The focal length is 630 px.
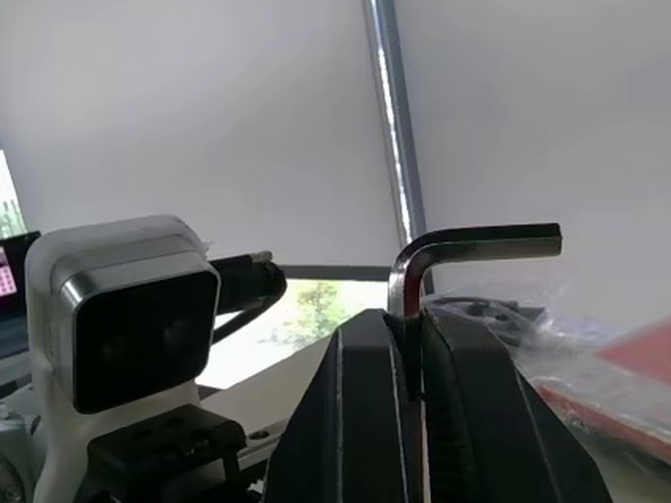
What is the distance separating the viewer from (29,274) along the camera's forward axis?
0.158 m

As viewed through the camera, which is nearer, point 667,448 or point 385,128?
point 667,448

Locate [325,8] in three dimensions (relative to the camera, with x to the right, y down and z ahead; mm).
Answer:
(-15, -341, 905)

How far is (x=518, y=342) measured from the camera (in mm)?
695

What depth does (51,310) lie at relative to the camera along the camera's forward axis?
0.156 meters

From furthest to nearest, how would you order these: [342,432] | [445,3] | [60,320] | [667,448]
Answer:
[445,3], [667,448], [60,320], [342,432]

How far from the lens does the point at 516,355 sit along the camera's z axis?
66.6 centimetres

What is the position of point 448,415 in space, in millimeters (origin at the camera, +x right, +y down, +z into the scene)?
(13, 19, 70)

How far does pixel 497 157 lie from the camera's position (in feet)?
2.711

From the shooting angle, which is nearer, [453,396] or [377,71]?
[453,396]

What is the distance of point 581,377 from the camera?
0.503m

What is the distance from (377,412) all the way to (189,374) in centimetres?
13.1

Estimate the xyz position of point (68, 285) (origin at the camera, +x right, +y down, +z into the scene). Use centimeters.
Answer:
(-6.5, 0.8, 15.0)

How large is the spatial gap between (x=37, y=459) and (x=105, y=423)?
0.179 ft

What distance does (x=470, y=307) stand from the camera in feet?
2.520

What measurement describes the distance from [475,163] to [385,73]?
0.174 m

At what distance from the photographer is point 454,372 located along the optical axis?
0.244ft

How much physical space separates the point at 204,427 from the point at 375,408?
0.120 meters

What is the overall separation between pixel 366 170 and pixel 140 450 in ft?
2.652

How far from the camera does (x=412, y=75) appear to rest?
872 millimetres

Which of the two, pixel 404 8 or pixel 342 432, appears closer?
pixel 342 432

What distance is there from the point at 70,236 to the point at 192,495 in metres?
0.075

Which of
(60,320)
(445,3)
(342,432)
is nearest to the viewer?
(342,432)
